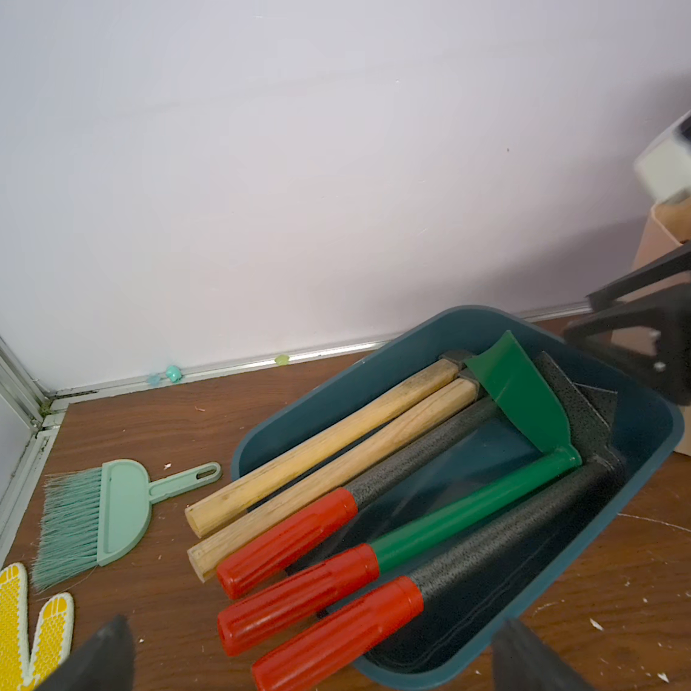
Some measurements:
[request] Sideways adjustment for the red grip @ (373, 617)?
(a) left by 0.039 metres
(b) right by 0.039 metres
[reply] b
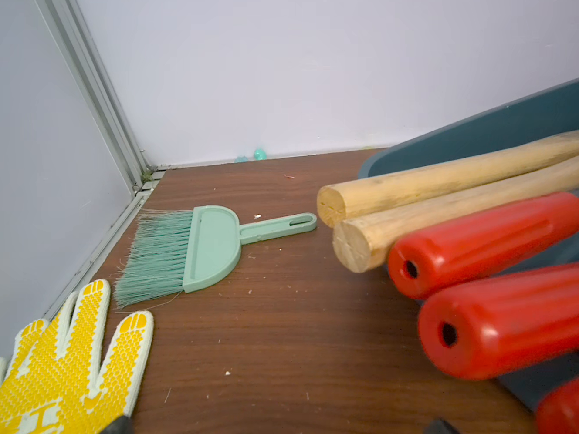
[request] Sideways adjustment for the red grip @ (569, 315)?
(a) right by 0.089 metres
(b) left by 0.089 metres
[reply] a
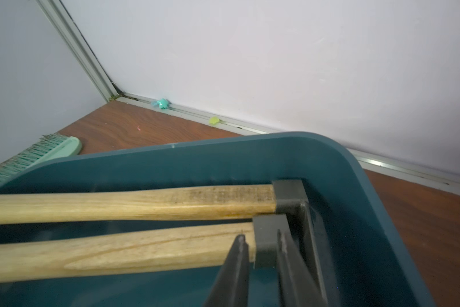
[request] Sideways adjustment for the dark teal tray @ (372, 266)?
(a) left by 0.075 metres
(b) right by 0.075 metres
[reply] b
